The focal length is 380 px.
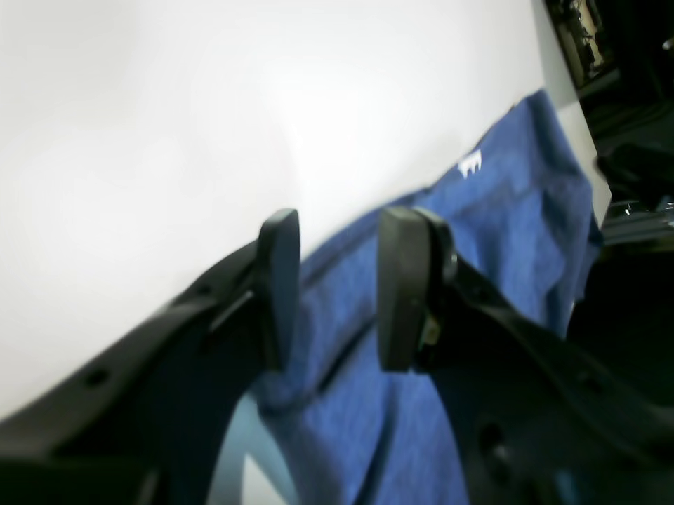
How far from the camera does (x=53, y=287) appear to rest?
0.14 meters

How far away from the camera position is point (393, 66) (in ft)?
1.01

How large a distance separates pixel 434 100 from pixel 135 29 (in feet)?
0.78

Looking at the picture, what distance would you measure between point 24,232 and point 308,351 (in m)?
0.12

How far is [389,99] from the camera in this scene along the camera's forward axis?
0.955 feet

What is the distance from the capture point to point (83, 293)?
0.14m

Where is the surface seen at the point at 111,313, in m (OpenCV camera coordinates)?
(-0.083, 0.023, 0.145)

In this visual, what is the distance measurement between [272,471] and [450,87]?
0.34 m

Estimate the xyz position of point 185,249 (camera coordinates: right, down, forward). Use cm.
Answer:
(-6.5, -0.1, 16.8)

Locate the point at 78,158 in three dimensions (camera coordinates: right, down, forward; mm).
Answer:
(-100, -36, 152)

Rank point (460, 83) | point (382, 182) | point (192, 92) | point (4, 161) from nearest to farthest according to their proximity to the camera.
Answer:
point (4, 161), point (192, 92), point (382, 182), point (460, 83)

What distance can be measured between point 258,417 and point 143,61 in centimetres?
16.9

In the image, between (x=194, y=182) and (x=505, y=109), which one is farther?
(x=505, y=109)

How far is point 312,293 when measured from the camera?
0.638 ft

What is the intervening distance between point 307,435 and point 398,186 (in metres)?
0.17

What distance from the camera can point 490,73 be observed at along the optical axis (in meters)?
0.42

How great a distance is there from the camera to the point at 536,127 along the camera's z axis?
39.8 cm

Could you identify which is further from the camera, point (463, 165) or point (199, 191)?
point (463, 165)

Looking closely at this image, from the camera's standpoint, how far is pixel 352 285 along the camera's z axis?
0.21 m

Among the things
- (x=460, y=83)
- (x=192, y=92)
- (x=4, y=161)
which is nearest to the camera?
(x=4, y=161)

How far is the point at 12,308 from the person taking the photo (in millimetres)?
128

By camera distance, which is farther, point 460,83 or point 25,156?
point 460,83
